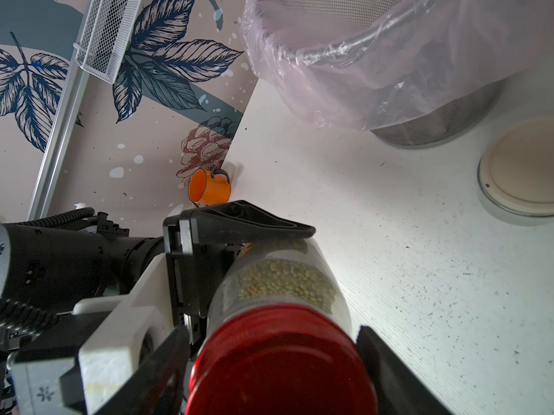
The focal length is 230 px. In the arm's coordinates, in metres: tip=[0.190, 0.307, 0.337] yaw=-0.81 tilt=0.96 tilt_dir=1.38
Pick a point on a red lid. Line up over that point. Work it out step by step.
Red lid: at (282, 363)
Going straight down, the gripper lands at: (272, 338)
Gap right in the picture ≈ 0.020 m
Gap up in the picture ≈ -0.001 m
Picture right, in the arm's axes = (cos(yaw), sin(yaw)) = (cos(-0.81), sin(-0.81)) = (0.689, -0.724)
Picture up, in the arm's axes = (-sin(yaw), cos(yaw)) = (0.724, 0.689)
Move = gap right × picture right + gap up × picture up = 0.020 × (0.689, -0.724) + (-0.001) × (0.724, 0.689) = (0.013, -0.015) m
New position = tip + move = (0.190, 0.307) + (0.013, -0.015) = (0.203, 0.292) m
Length of the move = √(0.013² + (-0.015)²) = 0.01985 m
Lined up already (within 0.02 m)? 0.01985 < 0.02, so yes
